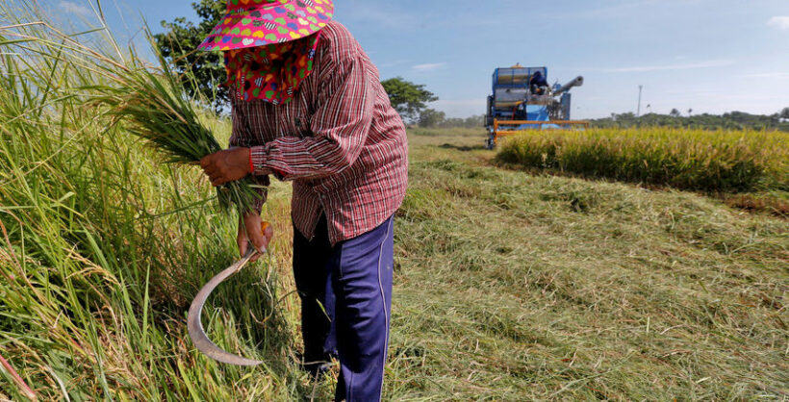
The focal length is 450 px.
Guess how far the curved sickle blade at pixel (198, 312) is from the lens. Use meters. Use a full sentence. From the lens, the curved sickle blade at pixel (198, 312) is about 1.27 m away.
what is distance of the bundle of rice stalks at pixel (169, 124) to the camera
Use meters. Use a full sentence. From where the picture was taken, the bundle of rice stalks at pixel (169, 124) is about 1.40 m away.
